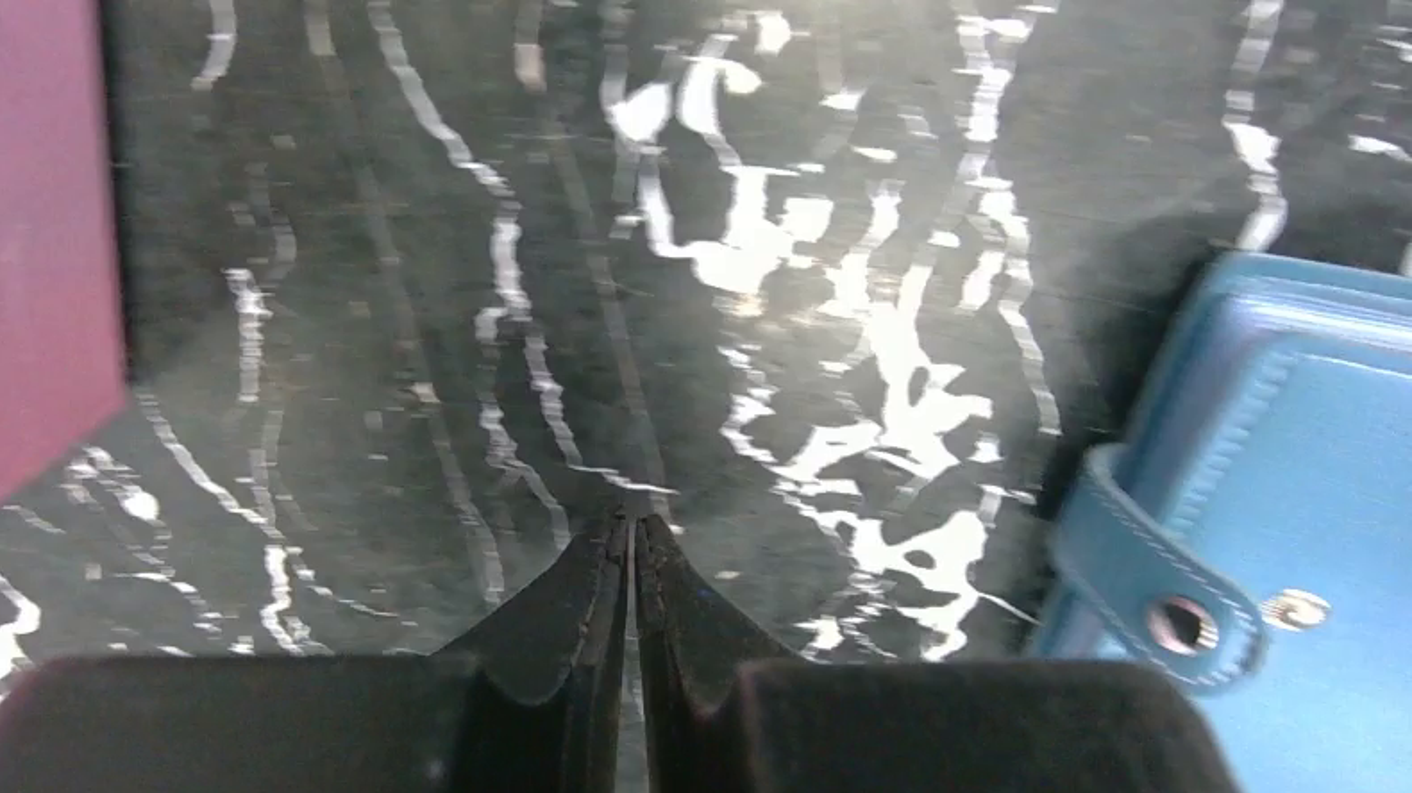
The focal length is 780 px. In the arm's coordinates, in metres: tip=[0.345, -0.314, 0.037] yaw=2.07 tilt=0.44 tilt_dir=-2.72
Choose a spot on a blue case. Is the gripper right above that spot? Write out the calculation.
Blue case: at (1230, 545)
Going straight down, the gripper lands at: (626, 490)
Offset right in the picture ≈ 0.107 m
Offset up in the picture ≈ 0.004 m
Picture right, in the arm's axes = (cos(yaw), sin(yaw)) = (cos(2.07), sin(2.07)) = (-0.479, 0.878)
Picture up, in the arm's axes = (-sin(yaw), cos(yaw)) = (-0.878, -0.479)
Move = offset right × picture right + offset up × picture up = 0.107 × (-0.479, 0.878) + 0.004 × (-0.878, -0.479) = (-0.055, 0.092) m
Goal = tip + move = (0.345, -0.314) + (-0.055, 0.092) = (0.290, -0.222) m
Distance to move = √((-0.055)² + 0.092²) = 0.107 m
Lined up (within 0.02 m)? 0.107 ≥ 0.02, so no
